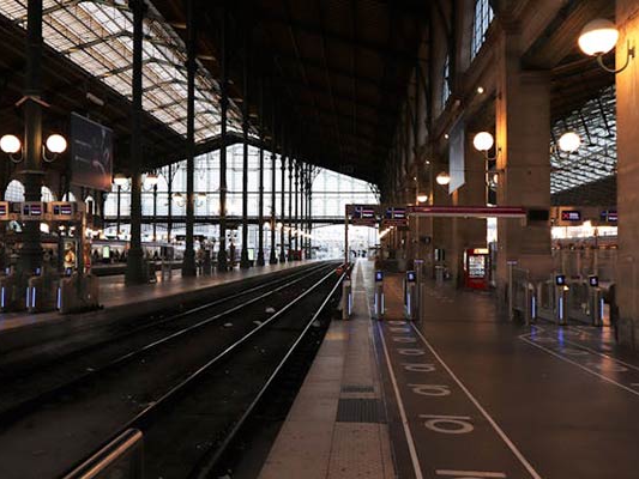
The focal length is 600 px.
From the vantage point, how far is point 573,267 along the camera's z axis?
18415 mm

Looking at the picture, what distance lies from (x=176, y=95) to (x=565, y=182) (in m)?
39.8

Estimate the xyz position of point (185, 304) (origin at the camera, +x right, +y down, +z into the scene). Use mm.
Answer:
(-4814, 2343, 21420)

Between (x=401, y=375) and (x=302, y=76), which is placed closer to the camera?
(x=401, y=375)

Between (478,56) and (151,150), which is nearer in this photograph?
(478,56)

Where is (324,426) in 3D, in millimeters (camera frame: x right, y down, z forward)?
(45, 1792, 5715)

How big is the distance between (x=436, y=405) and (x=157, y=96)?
53.0m

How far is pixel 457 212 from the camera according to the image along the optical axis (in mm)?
13984

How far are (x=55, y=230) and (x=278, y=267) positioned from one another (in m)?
18.8

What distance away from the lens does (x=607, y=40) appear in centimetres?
906

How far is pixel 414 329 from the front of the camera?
44.0ft

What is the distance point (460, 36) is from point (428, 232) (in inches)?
582

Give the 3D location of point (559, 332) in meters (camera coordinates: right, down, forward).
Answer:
(5.25, 2.04, 13.15)

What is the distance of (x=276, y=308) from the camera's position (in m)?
22.1

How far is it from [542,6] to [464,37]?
33.3 ft

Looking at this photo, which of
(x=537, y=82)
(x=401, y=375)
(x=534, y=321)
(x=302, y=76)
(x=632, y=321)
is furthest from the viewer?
(x=302, y=76)

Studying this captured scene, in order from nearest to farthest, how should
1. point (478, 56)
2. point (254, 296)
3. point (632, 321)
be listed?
point (632, 321) < point (478, 56) < point (254, 296)

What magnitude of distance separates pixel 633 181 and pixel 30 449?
33.2ft

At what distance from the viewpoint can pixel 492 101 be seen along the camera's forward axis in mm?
22672

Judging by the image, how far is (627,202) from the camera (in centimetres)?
1081

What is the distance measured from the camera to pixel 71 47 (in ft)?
128

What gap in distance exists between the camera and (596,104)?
117ft
